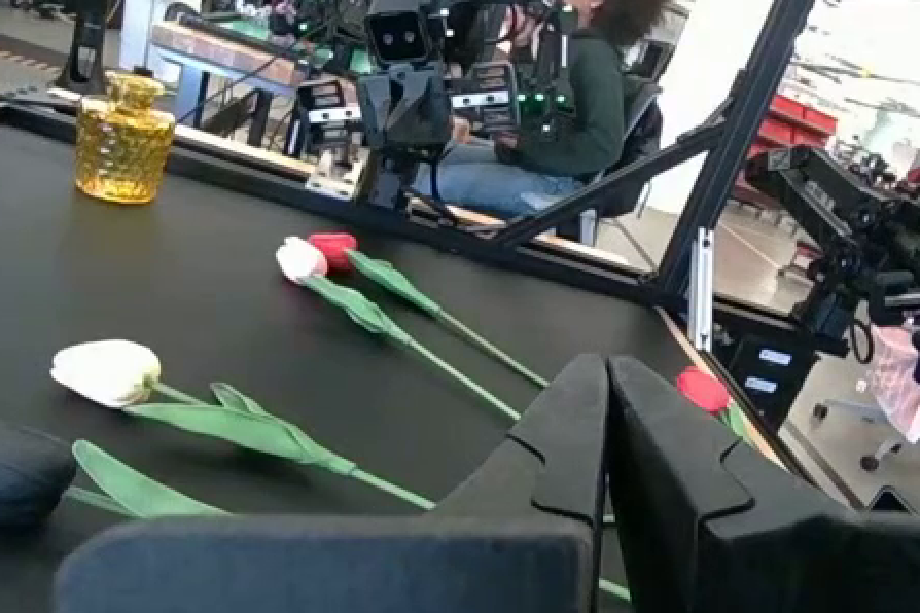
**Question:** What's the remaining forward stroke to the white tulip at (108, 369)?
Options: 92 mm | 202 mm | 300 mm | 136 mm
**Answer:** 202 mm

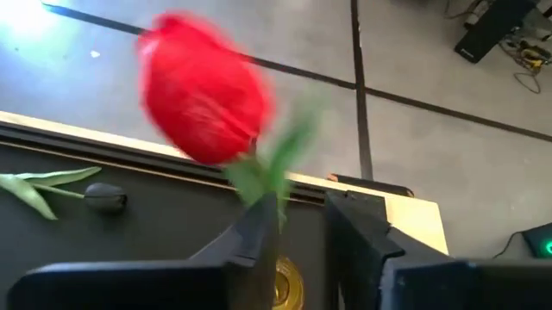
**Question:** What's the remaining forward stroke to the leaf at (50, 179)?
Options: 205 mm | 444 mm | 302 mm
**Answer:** 205 mm

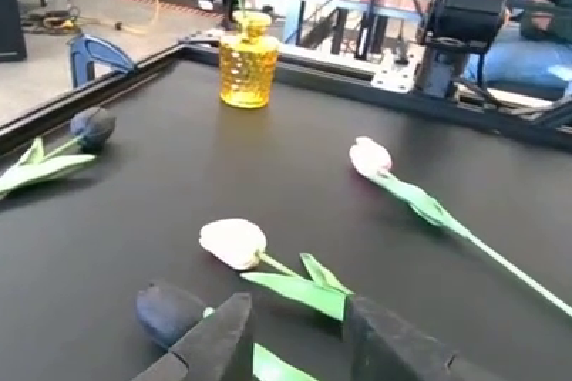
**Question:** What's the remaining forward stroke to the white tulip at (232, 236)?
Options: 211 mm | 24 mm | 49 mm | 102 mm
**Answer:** 211 mm

